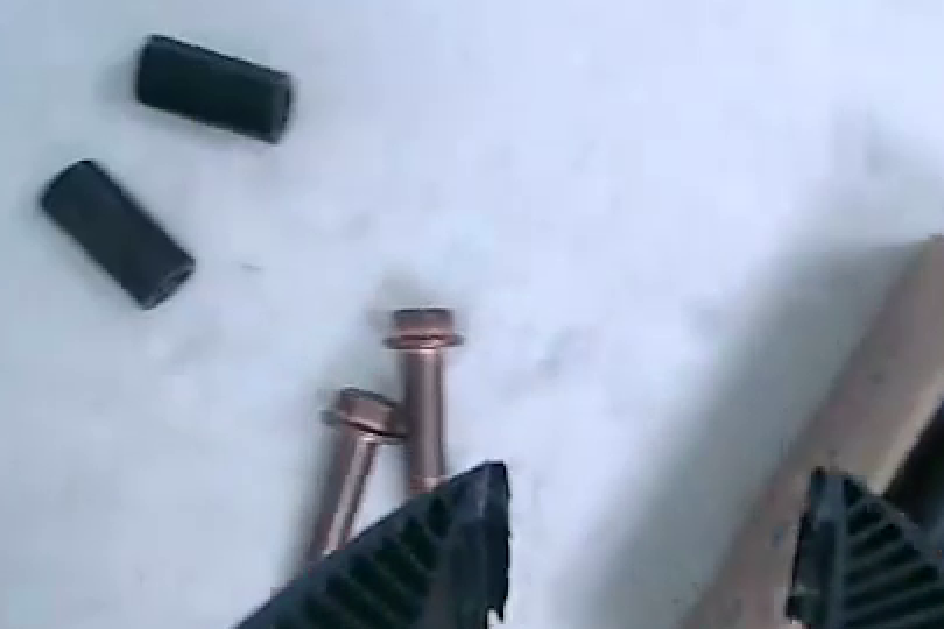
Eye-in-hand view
the smooth black tubular sleeve at pixel column 94, row 210 long side	4cm.
